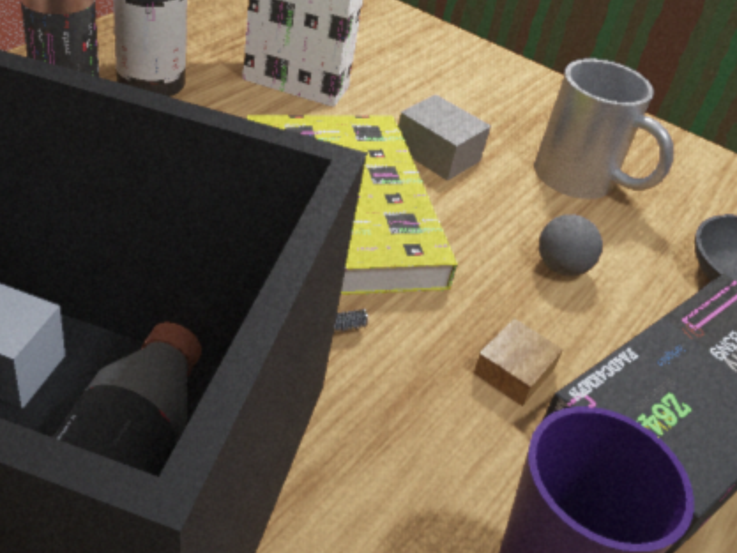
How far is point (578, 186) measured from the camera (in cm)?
66.8

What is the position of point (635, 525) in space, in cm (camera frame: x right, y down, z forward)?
(11.6, 10.8, 39.4)

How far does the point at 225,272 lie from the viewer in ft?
1.45

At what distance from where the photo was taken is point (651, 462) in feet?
1.25

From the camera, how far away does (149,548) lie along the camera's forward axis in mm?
251

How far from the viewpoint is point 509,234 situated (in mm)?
631

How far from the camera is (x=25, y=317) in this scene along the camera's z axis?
17.51 inches

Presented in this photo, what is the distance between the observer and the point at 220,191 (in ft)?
1.33

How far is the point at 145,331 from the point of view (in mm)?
492

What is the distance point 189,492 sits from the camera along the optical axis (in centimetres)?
24.9
